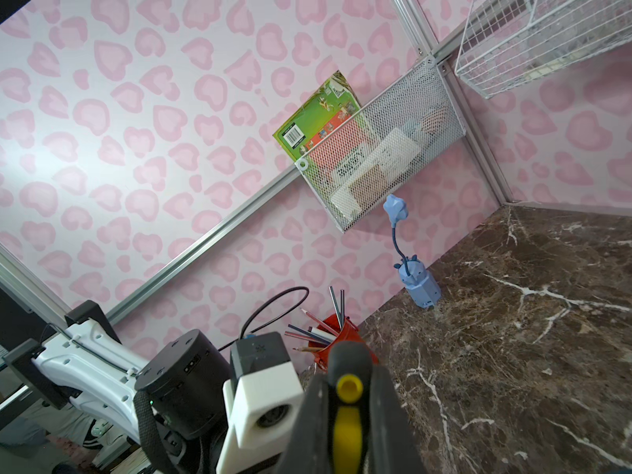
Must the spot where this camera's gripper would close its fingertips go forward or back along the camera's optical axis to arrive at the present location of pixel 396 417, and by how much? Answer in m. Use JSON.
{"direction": "back", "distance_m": 0.033}

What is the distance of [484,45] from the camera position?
469 millimetres

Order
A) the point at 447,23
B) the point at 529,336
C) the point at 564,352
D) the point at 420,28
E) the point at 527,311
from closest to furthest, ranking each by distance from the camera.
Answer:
1. the point at 564,352
2. the point at 529,336
3. the point at 527,311
4. the point at 447,23
5. the point at 420,28

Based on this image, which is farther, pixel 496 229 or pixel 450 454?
pixel 496 229

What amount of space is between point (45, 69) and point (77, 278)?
0.421 metres

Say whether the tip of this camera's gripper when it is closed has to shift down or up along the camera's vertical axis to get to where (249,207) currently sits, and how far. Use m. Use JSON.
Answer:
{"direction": "up", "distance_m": 0.115}

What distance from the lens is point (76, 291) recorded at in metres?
0.680

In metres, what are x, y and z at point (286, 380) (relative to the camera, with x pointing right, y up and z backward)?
(-0.014, -0.068, -0.136)

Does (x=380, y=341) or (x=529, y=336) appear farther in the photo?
(x=380, y=341)

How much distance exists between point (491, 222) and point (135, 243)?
34.41 inches

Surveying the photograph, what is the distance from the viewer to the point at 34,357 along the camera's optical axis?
1.071ft

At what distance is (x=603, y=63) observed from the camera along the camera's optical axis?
0.354m

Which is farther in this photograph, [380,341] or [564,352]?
[380,341]

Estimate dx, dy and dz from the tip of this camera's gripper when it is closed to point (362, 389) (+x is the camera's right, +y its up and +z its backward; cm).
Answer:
(0.5, 1.1, 2.1)

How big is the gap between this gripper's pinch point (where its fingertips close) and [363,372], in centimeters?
2.4

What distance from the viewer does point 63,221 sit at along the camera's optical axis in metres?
0.649

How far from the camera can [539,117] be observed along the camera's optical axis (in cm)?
48.6

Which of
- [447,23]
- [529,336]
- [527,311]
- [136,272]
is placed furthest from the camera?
[136,272]

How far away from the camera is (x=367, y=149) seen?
0.579m

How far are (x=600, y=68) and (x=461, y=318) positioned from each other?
0.422m

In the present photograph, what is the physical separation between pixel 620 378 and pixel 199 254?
2.375 ft

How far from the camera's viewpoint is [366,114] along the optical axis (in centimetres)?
55.0

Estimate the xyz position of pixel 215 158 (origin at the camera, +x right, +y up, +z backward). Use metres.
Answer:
(-0.234, 0.173, -0.646)

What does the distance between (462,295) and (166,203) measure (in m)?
0.689

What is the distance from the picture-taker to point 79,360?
0.307 m

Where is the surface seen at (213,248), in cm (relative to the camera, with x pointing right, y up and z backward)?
(-25.2, -2.7, -68.2)

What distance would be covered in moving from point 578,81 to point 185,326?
0.935 metres
